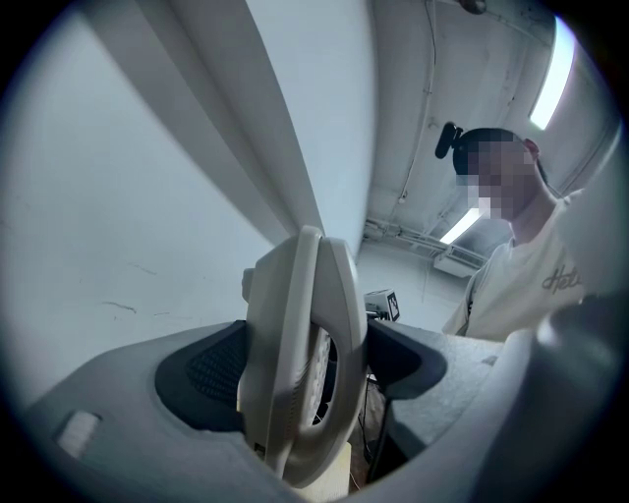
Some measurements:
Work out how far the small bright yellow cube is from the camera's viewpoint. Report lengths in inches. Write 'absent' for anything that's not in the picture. absent
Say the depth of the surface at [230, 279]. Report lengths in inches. 18.0
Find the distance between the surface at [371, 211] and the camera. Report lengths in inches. 112.5
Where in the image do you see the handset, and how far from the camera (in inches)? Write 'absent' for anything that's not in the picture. [338, 323], 2.6 inches
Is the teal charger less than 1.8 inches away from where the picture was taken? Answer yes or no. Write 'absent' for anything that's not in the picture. absent
